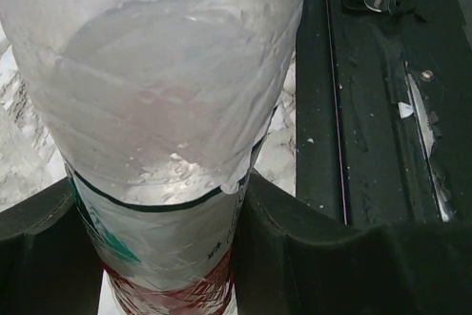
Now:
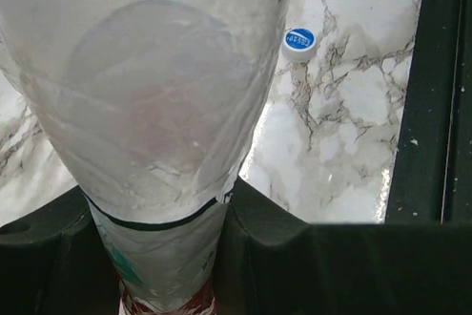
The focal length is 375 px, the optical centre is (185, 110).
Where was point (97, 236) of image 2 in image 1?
on the gripper
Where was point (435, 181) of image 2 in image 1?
[332, 173]
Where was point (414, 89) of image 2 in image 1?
[301, 92]
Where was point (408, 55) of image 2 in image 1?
[292, 63]
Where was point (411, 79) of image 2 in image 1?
[297, 84]
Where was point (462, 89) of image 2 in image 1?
[340, 86]
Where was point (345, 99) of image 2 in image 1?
hidden
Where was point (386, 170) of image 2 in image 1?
[290, 171]
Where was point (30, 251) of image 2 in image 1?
on the gripper
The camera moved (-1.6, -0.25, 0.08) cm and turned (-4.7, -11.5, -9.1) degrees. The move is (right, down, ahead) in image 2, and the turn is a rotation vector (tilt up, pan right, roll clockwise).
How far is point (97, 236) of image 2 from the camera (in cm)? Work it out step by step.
Same point in image 1: it moves with the camera, so can't triangulate
Depth by eye ≈ 8.4 cm
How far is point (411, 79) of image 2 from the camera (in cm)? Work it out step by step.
Same point in image 1: (297, 84)
Lens distortion: small
Corrected for the turn = (297, 84) rotated by (4.7, 11.5, 9.1) degrees = (392, 75)
Disparity in x = 392 - 411 = -19 px
Pixels from centre = 392 - 185 = 207 px
Depth = (focal length * move right - pixels from centre * move ahead) / disparity = (375 * (-1.6) - 207 * 0.08) / (-19) = (-600 - 16.56) / (-19) = -616.56 / (-19) = 32.5 cm
